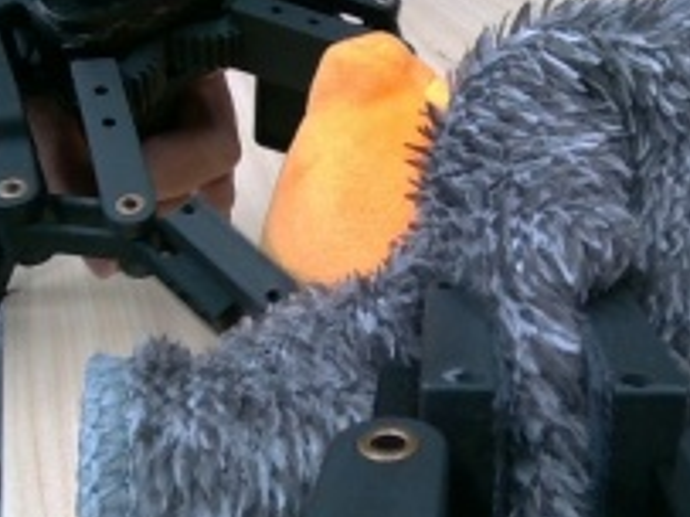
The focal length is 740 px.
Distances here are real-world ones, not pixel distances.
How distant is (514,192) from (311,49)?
13.6cm

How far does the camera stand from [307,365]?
0.101 m

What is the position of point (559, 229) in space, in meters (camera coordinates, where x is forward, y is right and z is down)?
(0.088, 0.026, -0.004)

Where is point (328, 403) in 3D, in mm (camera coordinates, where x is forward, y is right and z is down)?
(96, -2, 19)

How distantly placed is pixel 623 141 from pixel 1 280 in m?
0.313

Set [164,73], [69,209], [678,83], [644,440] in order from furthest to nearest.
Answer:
[164,73], [69,209], [678,83], [644,440]

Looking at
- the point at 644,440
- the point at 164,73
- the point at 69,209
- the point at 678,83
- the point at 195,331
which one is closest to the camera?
the point at 644,440

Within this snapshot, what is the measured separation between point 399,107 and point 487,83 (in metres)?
0.085

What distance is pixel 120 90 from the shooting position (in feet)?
0.630

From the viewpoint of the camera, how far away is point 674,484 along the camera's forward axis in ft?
0.220

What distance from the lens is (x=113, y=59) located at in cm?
20.1

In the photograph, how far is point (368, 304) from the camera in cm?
10.7

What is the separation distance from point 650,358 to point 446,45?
42.3cm

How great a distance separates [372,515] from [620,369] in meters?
0.031

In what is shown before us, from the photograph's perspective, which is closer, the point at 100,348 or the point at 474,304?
the point at 474,304

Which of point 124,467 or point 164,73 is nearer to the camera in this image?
point 124,467

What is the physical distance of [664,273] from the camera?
0.090 meters

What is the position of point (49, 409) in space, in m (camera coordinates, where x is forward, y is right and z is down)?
(0.287, -0.107, 0.056)

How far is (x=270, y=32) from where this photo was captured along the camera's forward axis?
215 mm

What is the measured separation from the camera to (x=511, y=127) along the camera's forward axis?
0.313 ft

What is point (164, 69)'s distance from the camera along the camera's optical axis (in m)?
0.210

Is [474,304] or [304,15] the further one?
[304,15]

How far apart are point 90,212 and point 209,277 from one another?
0.034 m
